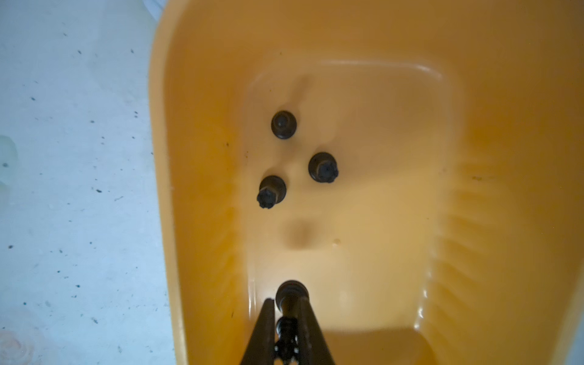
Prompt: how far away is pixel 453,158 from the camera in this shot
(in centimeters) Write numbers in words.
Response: Thirteen centimetres.

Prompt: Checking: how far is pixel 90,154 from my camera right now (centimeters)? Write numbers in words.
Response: Fourteen centimetres.

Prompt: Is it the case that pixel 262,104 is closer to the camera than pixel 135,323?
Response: Yes.

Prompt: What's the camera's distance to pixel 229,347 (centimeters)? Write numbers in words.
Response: Thirteen centimetres.

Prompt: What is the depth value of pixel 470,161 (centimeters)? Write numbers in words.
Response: Twelve centimetres.

